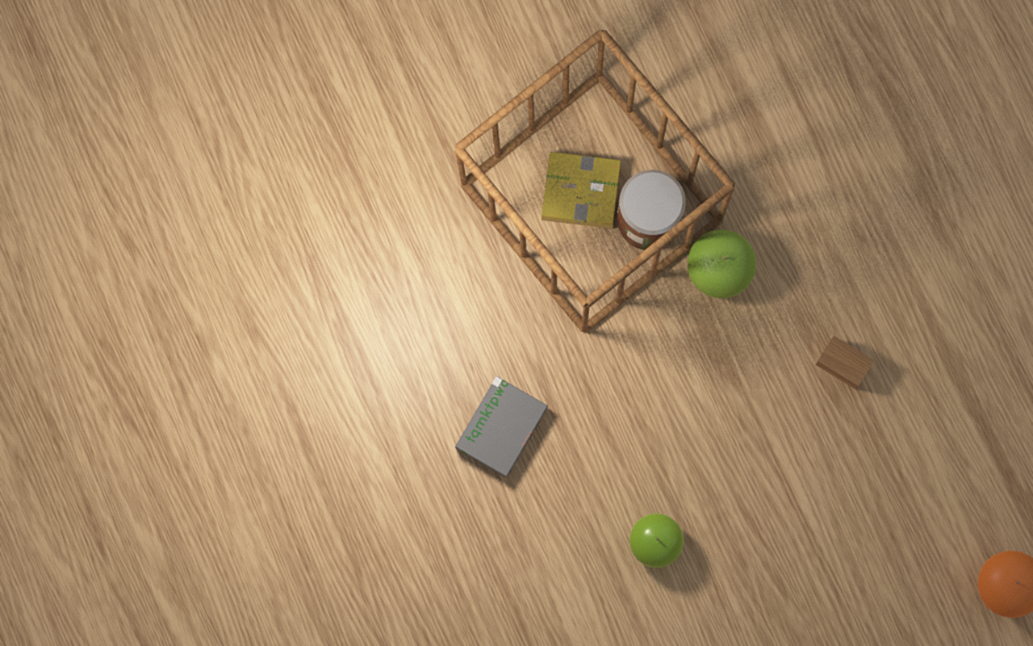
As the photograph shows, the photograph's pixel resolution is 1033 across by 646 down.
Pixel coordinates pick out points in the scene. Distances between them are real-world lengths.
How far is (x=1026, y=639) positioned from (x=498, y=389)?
65.9cm

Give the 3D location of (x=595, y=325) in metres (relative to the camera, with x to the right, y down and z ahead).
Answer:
(0.091, 0.002, 2.896)

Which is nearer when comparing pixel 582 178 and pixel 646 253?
pixel 646 253

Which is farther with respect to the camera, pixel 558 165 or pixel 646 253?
pixel 558 165

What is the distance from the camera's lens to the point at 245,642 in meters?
2.858

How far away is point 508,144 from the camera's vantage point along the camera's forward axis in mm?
2925

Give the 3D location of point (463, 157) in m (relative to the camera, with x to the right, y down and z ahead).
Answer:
(-0.057, -0.178, 2.728)

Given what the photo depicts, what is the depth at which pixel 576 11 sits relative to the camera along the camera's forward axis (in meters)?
2.958

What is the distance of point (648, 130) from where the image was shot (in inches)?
115.14

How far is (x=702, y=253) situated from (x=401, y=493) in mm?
438

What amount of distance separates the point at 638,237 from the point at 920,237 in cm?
33.7

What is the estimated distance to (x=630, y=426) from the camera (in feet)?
9.472

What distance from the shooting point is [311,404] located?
289.6 cm

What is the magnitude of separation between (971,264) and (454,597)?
70.6cm

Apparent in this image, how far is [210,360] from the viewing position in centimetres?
290.5

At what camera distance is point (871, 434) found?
2.882 meters
